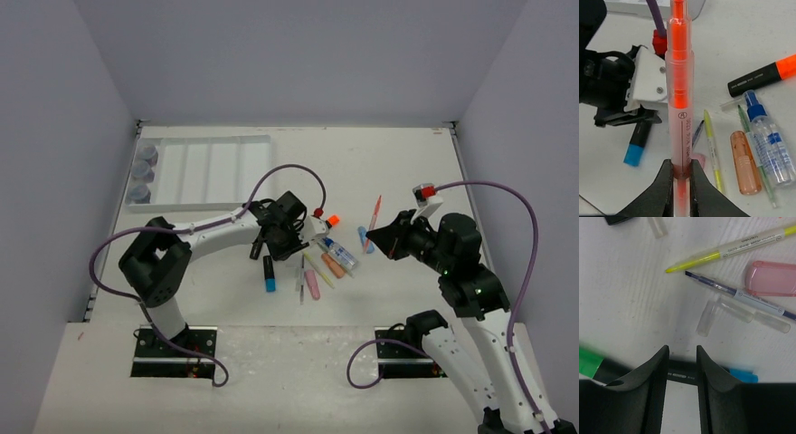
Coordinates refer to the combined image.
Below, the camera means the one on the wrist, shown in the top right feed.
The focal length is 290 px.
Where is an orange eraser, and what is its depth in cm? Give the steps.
Pixel: (743, 163)
Edge pixels: (736, 131), (752, 194)
Size in pixels = √((752 − 736)² + (194 − 131)²) = 65 px
Real size ≈ 8.4 cm
Distance = focal length × real size ÷ size in pixels = 290 × 8.4 ÷ 65 = 37.5 cm
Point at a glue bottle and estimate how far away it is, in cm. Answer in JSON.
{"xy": [768, 139], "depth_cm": 35.8}
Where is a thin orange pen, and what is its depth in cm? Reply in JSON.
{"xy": [677, 81], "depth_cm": 10.3}
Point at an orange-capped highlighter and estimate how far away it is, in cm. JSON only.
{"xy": [768, 74], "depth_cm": 38.6}
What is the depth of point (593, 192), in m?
0.496
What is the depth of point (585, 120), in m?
0.555
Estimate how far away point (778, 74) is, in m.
0.380
